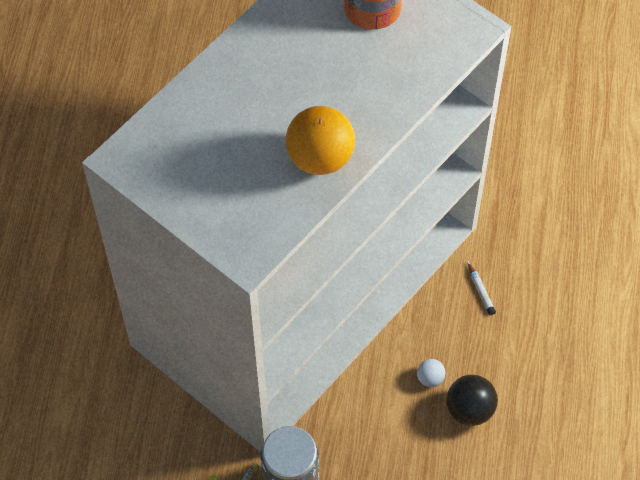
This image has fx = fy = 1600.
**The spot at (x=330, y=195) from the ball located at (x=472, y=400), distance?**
About 0.49 m apart.

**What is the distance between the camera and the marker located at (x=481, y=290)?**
2.33 m from the camera.

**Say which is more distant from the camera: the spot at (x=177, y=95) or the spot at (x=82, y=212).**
The spot at (x=82, y=212), it's more distant.

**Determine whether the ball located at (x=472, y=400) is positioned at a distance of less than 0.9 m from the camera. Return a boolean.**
false

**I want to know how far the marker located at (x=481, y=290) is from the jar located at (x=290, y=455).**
Somewhere around 0.42 m.

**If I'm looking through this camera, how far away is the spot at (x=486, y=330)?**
It's about 2.31 m away.

